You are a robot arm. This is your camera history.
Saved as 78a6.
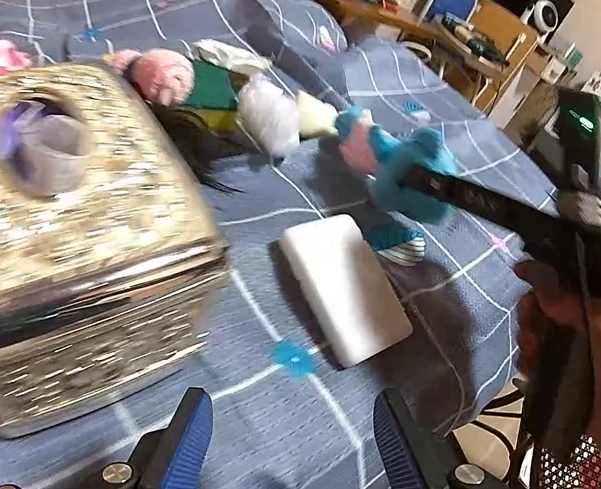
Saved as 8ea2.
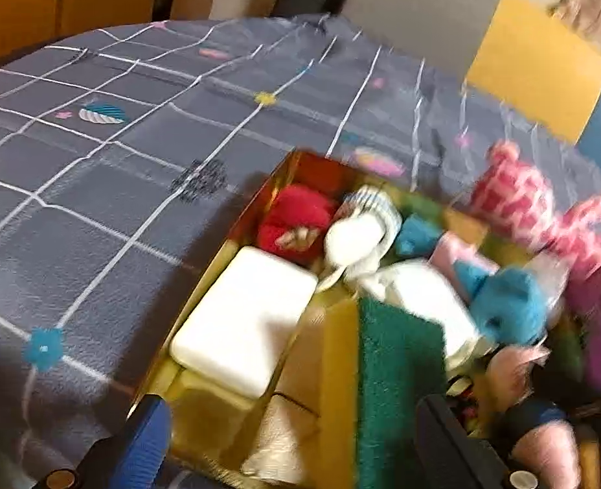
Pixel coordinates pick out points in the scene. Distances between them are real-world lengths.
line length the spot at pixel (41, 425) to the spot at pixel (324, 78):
62 centimeters.
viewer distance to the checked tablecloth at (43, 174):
30 centimeters.
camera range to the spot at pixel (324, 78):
63 centimeters.
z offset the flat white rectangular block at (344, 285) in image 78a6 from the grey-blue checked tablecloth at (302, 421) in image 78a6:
5 centimeters.
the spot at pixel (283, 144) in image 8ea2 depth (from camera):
43 centimeters.
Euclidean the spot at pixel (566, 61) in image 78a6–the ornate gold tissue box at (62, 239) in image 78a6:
313 centimeters.
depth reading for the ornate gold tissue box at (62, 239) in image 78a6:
11 centimeters.
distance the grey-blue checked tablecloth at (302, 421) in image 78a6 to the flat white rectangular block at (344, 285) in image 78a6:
9 centimeters.
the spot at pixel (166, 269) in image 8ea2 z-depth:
27 centimeters.
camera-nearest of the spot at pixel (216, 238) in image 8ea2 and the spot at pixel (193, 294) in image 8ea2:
The spot at pixel (193, 294) in image 8ea2.
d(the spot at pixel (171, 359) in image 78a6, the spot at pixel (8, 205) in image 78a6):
10 centimeters.
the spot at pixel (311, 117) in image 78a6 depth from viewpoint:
39 centimeters.
